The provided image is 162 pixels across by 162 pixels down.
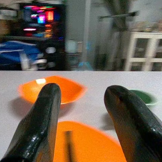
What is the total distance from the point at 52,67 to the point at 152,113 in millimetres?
1021

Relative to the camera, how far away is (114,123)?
0.295 feet

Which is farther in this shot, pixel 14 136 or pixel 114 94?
pixel 114 94

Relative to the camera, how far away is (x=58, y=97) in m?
0.094

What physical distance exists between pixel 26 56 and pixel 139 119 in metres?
0.823

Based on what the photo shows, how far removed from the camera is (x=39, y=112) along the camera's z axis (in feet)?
0.207

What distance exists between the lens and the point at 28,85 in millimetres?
428

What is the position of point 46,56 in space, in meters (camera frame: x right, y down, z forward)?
(-0.257, -0.181, 0.990)

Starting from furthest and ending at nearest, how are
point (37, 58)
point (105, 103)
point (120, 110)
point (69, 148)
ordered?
point (37, 58) > point (69, 148) > point (105, 103) > point (120, 110)

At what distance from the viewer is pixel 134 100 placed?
75 mm

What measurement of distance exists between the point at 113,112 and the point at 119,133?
1.3 centimetres

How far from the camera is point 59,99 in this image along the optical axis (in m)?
0.100

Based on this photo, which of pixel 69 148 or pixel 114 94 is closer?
pixel 114 94

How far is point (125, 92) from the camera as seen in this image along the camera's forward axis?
3.33 inches

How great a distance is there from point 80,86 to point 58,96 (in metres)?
0.341

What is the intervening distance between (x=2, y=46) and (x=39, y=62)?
9.25 inches

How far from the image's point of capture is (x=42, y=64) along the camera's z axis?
2.842ft

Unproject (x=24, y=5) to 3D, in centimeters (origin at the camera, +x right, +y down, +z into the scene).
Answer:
(-46.8, -63.2, 109.3)

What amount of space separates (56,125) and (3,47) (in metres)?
0.847

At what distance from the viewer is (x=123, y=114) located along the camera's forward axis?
0.075m

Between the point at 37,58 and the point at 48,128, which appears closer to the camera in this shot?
the point at 48,128

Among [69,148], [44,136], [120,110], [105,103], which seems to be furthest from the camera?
[69,148]

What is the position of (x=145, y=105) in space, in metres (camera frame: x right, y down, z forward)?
(0.033, 0.013, 0.072)
